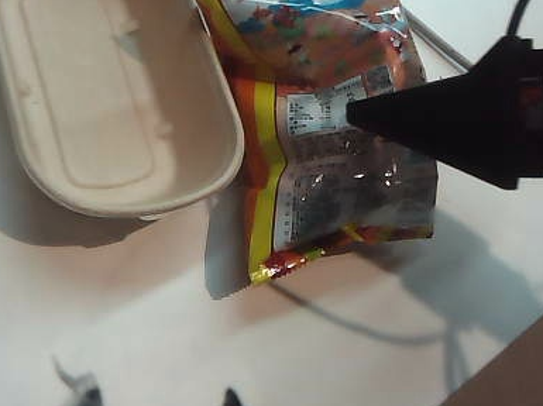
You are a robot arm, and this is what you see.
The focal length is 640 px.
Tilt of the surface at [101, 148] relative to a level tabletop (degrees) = 2
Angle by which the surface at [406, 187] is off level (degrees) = 45
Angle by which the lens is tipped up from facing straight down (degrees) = 36
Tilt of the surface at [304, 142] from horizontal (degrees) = 46
